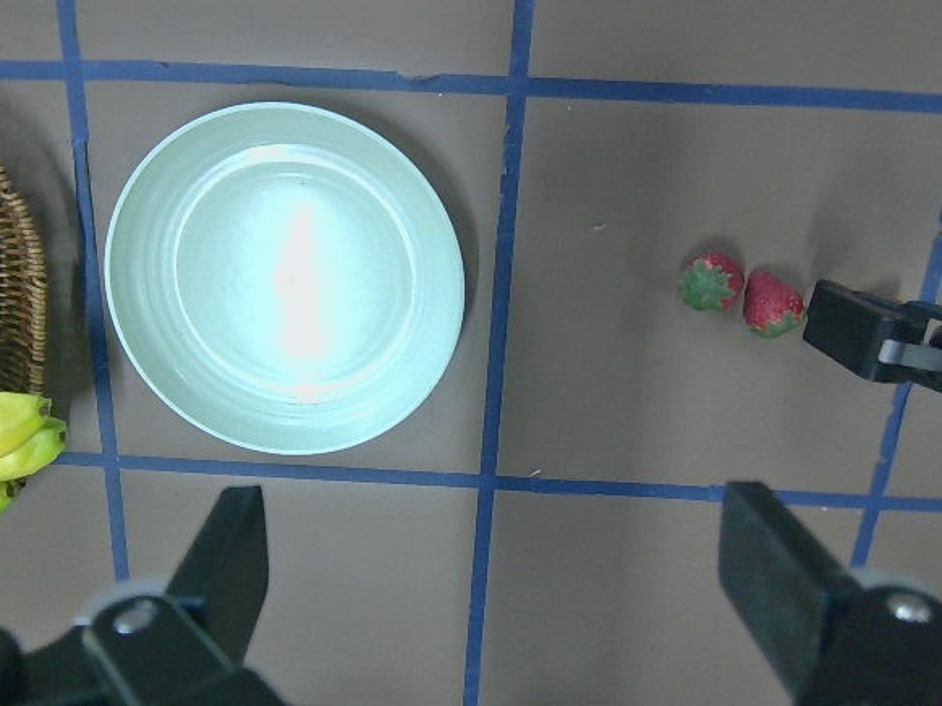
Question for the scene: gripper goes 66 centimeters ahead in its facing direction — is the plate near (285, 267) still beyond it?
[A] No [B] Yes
A
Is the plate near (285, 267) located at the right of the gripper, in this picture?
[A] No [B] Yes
A
